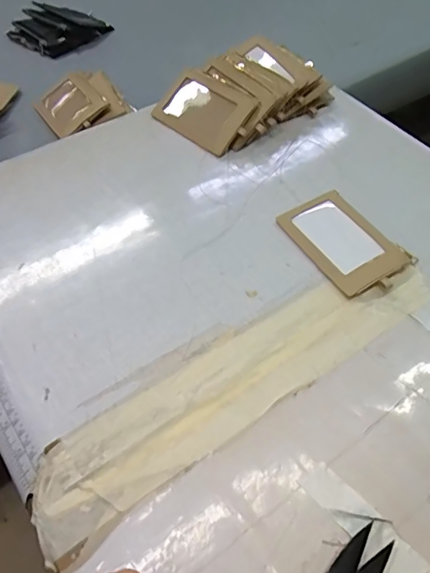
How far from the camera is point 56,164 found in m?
0.482

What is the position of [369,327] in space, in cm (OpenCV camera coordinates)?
(12.9, 3.4, 38.3)

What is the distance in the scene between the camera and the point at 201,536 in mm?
297

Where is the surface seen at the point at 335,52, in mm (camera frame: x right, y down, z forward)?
(291, -564, 1105)

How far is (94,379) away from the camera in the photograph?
1.143ft

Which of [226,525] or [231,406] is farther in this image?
[231,406]

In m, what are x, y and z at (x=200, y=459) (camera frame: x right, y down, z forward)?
(-0.010, 0.121, 0.320)

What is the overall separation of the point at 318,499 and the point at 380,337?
0.141m

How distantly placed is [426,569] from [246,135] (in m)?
0.414

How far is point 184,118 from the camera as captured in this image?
0.529 meters

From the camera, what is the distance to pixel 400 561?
284 millimetres

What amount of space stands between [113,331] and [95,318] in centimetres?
2.0

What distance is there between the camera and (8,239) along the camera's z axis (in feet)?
1.438

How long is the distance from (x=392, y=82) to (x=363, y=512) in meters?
0.649

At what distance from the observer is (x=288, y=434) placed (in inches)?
13.08

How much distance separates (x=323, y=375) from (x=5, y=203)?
1.133 feet

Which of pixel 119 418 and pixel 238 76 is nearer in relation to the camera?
pixel 119 418

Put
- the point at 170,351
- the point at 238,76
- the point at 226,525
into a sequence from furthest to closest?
1. the point at 238,76
2. the point at 170,351
3. the point at 226,525

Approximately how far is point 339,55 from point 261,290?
36.59 inches

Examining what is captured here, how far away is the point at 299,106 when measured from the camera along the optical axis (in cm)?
53.4

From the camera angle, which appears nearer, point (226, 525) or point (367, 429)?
point (226, 525)

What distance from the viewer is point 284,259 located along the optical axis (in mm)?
424

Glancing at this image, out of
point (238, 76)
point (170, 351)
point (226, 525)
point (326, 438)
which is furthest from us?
point (238, 76)
